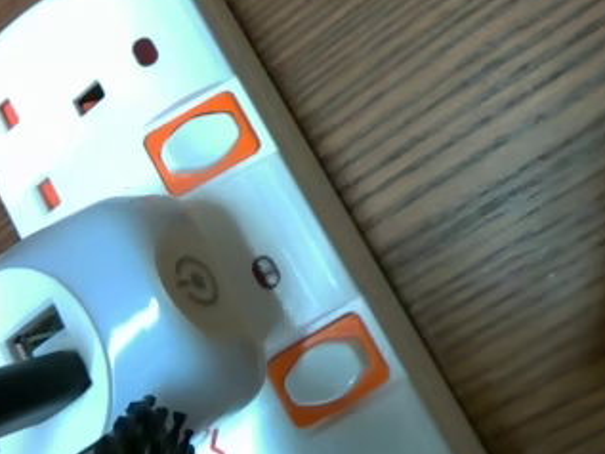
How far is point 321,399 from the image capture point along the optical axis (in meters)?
0.125

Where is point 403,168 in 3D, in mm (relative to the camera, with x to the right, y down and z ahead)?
(23, -13, 139)

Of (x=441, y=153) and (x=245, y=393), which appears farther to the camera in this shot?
(x=441, y=153)

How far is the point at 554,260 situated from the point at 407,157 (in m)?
0.040

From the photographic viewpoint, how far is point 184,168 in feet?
0.452

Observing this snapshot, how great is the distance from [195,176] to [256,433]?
0.055m

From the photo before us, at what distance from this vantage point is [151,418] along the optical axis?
3.75 inches

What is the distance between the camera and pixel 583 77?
12.1 cm

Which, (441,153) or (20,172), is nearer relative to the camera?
(441,153)

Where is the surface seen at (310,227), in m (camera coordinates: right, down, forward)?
(0.002, 0.000, 0.131)

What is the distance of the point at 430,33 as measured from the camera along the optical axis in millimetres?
135

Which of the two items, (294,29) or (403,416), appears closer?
(403,416)

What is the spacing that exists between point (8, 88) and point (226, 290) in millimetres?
78

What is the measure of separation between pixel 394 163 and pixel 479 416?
6.0 cm

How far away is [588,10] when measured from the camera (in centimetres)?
12.0

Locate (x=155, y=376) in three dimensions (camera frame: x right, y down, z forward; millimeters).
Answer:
(-22, 24, 103)

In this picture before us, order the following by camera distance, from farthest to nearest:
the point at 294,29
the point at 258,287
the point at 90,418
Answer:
the point at 294,29
the point at 258,287
the point at 90,418

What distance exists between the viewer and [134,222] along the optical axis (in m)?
0.110

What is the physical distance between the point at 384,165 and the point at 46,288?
0.072 metres

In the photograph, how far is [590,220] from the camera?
0.121m

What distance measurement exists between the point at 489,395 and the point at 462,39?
0.260ft

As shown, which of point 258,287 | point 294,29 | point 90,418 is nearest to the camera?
point 90,418

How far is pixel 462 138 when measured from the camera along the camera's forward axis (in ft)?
0.436
